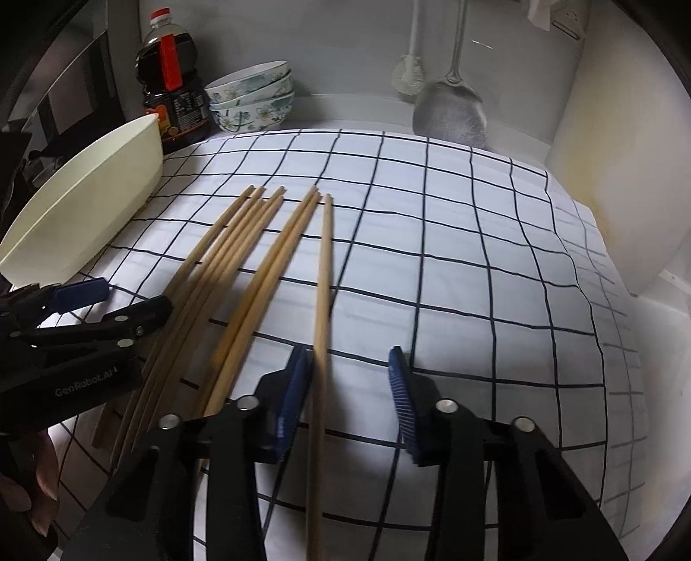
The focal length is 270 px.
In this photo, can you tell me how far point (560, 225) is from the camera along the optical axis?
198 millimetres

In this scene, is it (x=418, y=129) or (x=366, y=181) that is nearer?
(x=366, y=181)

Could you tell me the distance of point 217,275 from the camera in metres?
0.154

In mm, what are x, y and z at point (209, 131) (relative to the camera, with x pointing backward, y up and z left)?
(-330, 265, 224)

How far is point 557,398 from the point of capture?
10.8cm

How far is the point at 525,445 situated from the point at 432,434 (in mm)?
29

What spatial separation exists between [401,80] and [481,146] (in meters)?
0.145

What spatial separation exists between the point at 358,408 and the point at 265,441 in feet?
0.191

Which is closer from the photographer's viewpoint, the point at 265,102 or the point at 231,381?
the point at 231,381

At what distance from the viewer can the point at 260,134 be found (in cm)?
26.7

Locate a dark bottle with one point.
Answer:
(172, 86)

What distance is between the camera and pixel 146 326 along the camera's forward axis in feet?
0.364

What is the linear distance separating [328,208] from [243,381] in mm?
136

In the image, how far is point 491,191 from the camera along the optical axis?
215 mm

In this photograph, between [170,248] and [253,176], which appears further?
[253,176]

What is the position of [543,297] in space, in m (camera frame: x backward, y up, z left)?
(-0.147, -0.002, -0.136)

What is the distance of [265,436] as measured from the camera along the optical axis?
6.6 centimetres

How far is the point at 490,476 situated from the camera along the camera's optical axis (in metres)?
0.090
